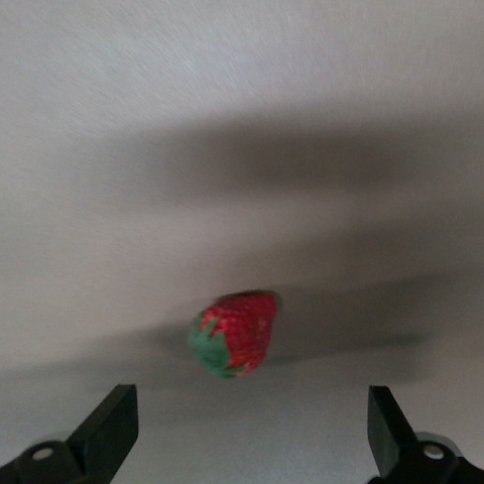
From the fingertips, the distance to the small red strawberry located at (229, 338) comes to 3.3 cm.
